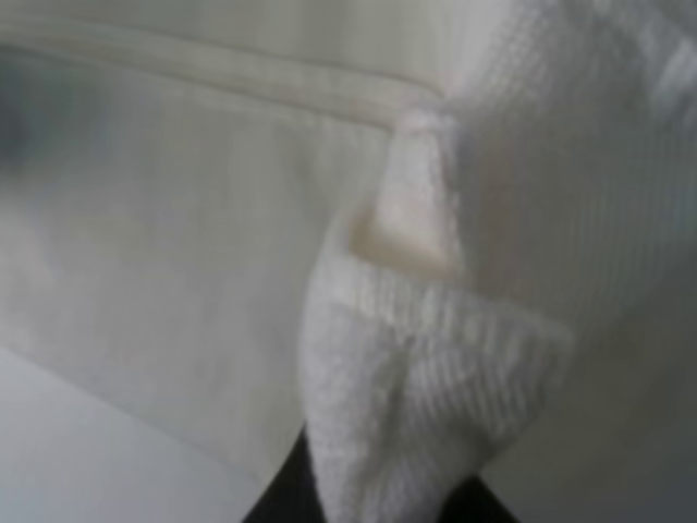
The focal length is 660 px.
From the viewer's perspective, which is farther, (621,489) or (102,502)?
(102,502)

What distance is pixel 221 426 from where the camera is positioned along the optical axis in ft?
0.91

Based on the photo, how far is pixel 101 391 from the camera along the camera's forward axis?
0.31 m

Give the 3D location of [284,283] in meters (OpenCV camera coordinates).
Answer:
(-0.024, 0.007, 0.241)

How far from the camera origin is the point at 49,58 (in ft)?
0.88

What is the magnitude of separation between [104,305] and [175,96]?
0.10 m

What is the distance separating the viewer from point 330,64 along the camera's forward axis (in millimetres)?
211

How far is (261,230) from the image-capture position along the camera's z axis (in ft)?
0.79

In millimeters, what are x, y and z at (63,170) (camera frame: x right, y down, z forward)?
(-120, -39, 280)

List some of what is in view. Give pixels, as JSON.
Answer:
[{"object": "stitched border band", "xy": [218, 72]}]

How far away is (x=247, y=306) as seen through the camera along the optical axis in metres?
0.25

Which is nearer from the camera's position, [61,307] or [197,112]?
[197,112]

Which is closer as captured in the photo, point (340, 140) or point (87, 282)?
point (340, 140)

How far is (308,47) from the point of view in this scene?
214 millimetres

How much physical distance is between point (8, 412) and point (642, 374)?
30.9cm

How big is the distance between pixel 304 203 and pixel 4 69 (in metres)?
0.15

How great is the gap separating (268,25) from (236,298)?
0.10m

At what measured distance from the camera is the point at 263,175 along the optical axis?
23.4cm
